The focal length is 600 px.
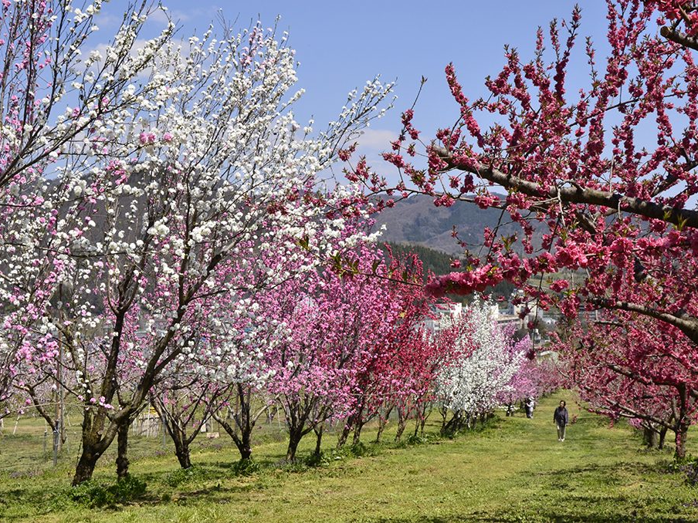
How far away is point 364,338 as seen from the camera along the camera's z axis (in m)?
17.7

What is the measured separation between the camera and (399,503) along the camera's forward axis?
1198cm

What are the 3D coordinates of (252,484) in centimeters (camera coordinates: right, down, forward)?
(-226, 524, 1416)

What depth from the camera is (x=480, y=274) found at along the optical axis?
4415 millimetres

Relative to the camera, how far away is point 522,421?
38.4 meters

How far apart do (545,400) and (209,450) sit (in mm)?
46836

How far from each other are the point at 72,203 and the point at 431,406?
23868 mm

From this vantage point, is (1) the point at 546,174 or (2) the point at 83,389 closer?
(1) the point at 546,174

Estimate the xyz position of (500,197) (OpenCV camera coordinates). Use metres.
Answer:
(1.51, -0.63, 6.04)

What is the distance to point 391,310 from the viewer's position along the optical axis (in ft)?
58.0

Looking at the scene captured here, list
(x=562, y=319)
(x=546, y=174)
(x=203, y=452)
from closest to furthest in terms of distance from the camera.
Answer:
(x=546, y=174)
(x=562, y=319)
(x=203, y=452)

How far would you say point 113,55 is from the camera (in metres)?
4.96

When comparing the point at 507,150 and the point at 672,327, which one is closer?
the point at 507,150

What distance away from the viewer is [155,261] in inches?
432

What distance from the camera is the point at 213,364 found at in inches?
456

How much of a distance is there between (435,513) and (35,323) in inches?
312

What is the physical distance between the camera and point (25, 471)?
19864mm

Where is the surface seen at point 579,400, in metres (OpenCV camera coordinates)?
(18.03, 10.90, 47.55)

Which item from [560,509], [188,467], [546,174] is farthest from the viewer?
[188,467]

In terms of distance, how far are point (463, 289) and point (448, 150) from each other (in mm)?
2340

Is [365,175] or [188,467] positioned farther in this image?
[188,467]

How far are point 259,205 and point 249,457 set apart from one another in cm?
1013

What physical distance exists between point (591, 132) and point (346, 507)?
8104 mm
